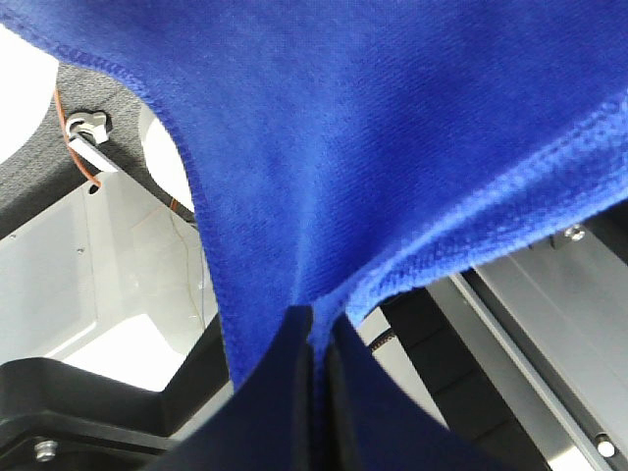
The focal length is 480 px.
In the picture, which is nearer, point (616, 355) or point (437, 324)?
point (616, 355)

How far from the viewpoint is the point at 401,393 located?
3.13 inches

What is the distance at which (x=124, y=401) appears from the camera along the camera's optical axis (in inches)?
9.56

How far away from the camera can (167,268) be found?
83.5 centimetres

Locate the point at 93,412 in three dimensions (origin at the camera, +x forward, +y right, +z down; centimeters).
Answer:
(22.3, -10.0, 9.1)

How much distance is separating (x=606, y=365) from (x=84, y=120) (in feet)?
2.778

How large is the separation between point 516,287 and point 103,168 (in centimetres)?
75.6

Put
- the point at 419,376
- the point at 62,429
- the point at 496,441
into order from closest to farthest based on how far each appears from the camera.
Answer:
the point at 62,429 → the point at 496,441 → the point at 419,376

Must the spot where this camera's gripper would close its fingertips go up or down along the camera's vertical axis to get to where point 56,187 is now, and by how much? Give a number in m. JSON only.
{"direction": "up", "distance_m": 0.082}

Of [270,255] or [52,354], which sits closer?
[270,255]

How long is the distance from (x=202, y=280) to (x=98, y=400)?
0.684 meters

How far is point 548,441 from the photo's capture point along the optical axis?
0.318 metres

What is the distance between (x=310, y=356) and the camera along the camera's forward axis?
0.094 metres

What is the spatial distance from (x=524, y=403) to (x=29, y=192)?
2.974ft

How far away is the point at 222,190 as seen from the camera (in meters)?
0.159

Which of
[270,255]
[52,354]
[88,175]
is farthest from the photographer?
[88,175]

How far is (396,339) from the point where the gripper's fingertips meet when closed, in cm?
25.0

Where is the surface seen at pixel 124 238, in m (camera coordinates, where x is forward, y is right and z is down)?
(0.795, -0.307, 0.040)

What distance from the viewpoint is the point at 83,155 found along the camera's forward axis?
85.5 centimetres

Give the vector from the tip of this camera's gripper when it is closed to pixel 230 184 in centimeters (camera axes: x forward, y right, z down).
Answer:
(3.8, -2.7, -4.1)

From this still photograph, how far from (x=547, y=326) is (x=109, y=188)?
754 mm

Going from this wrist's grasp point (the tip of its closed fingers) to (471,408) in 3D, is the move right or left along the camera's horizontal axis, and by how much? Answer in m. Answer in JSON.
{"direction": "right", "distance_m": 0.094}

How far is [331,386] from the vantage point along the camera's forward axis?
0.278 feet

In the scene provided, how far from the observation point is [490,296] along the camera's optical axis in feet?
1.147

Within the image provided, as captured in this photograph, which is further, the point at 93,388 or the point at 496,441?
the point at 496,441

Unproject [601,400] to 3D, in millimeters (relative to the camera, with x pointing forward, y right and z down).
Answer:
(276, 163, 105)

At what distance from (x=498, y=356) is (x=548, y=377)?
2.04 inches
